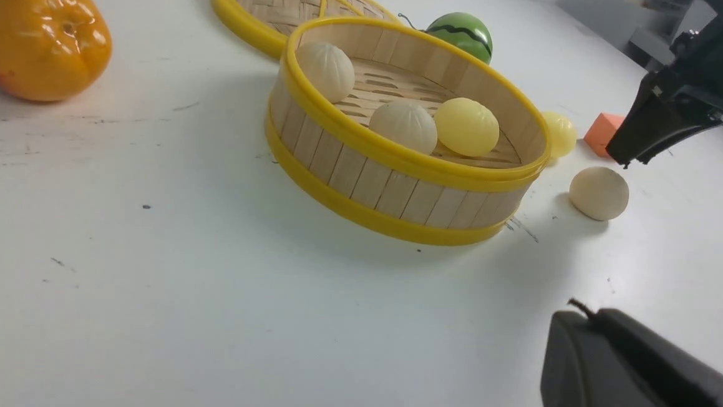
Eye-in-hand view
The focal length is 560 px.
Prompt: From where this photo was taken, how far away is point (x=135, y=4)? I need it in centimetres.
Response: 51.5 centimetres from the camera.

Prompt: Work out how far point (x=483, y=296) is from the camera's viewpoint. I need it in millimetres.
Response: Its depth is about 374 millimetres.

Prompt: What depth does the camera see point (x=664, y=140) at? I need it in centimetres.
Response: It's 45.4 centimetres away.

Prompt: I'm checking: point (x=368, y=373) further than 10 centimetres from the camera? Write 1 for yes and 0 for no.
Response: 1

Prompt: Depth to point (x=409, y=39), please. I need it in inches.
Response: Somewhere near 20.5 inches.

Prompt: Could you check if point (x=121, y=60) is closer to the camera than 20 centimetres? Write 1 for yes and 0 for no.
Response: 0

